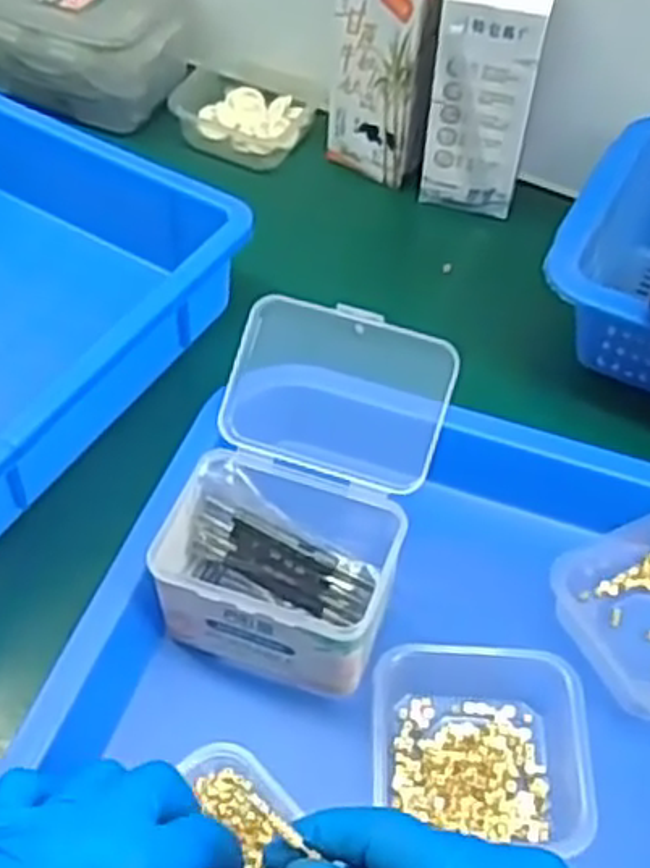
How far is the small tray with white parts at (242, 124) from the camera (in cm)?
64.4
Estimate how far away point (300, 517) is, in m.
0.39
